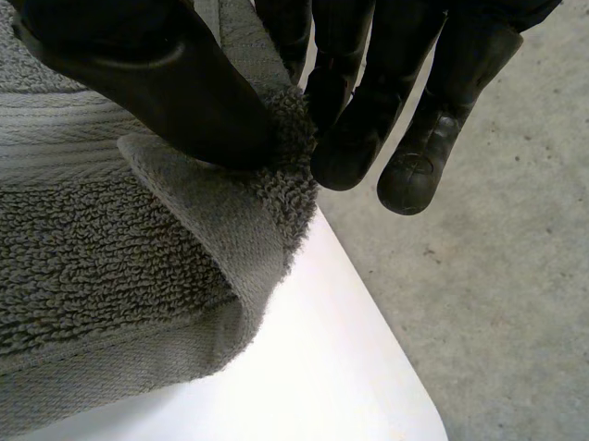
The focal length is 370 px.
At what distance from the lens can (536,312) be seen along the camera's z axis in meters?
0.47

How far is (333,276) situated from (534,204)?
0.889 ft

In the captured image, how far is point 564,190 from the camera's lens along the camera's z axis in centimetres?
44.8

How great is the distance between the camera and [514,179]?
467mm

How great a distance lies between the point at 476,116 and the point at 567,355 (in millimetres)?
327

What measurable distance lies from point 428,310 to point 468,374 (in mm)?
104

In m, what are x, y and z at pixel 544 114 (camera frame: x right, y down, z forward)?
(0.308, -0.132, 0.448)

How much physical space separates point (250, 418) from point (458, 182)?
1.331 feet

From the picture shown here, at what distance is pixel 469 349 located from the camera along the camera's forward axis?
1.670 ft

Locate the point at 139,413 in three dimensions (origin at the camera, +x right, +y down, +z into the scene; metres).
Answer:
(-0.072, 0.090, 0.169)

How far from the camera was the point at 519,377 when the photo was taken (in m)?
0.49

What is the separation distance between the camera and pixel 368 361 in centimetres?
41.4

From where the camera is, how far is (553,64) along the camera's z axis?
43.9 centimetres

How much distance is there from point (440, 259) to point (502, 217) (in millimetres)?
96

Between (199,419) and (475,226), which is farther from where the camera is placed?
(475,226)

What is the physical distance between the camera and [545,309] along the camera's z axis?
0.47 m

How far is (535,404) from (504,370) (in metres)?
0.06

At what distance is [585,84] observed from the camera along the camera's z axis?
1.410 feet

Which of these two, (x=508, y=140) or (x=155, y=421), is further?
(x=508, y=140)

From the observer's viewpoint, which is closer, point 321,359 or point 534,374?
point 321,359

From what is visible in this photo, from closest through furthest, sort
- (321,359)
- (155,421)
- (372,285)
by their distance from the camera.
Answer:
(155,421)
(321,359)
(372,285)

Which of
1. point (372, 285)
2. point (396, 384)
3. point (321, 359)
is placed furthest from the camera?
point (372, 285)

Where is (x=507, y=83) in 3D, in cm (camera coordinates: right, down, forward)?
(26.9, -17.4, 45.9)
